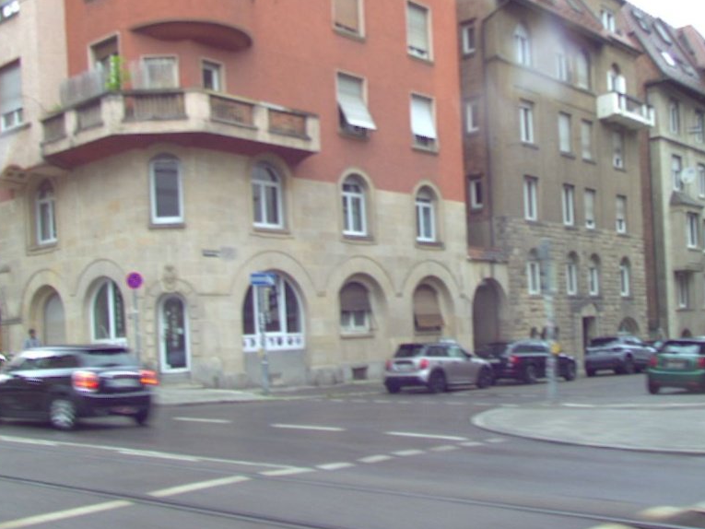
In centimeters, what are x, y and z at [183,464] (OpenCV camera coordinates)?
(-201, 231, 1074)

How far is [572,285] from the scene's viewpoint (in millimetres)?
43961

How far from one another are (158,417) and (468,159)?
27767 millimetres

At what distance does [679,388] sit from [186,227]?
13.7 meters

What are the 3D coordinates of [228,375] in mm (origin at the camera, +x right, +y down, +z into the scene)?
(-3588, 3120, 26210)

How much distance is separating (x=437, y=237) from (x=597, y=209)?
1402 cm

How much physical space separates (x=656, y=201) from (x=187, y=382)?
42746 millimetres

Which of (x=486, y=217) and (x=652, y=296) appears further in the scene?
(x=652, y=296)

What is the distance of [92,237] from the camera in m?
27.1

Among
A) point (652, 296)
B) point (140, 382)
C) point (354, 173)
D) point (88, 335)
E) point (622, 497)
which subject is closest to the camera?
point (622, 497)

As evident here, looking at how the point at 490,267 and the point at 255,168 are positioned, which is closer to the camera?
the point at 255,168

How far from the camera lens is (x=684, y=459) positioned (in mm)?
10624

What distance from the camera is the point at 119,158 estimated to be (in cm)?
2620

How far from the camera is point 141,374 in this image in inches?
567

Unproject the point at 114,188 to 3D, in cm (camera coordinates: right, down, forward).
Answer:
(-684, -209, 2643)

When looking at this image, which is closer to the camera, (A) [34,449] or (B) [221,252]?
(A) [34,449]

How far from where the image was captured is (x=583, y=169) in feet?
148

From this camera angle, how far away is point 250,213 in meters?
27.5

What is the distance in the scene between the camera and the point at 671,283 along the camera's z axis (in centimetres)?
5241

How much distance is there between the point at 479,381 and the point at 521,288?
1264 centimetres

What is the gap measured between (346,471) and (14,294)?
74.3 feet

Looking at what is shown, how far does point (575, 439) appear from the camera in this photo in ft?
41.7

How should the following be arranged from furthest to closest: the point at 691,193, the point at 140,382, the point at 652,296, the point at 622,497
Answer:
the point at 691,193 > the point at 652,296 > the point at 140,382 > the point at 622,497
